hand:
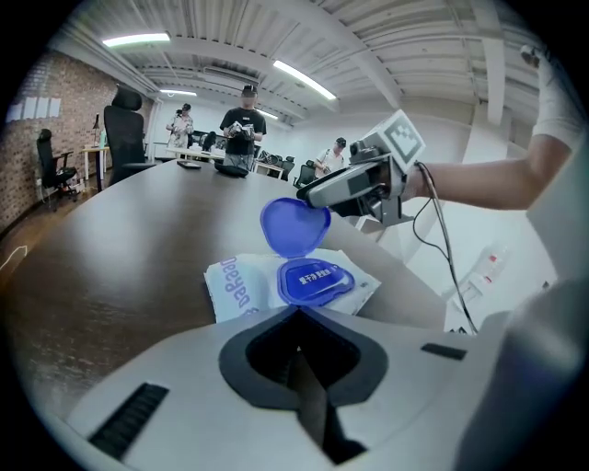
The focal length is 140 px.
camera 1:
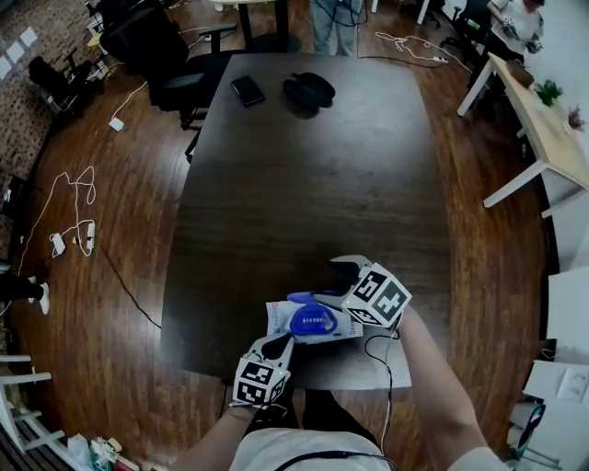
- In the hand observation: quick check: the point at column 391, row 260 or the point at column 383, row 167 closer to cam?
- The point at column 383, row 167.
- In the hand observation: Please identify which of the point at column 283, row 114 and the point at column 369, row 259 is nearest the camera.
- The point at column 369, row 259.
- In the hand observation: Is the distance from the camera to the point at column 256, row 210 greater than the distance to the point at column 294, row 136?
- No.
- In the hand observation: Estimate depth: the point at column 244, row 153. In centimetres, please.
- 138.0 centimeters.
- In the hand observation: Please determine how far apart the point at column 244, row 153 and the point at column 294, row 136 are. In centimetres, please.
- 404.0 centimeters.
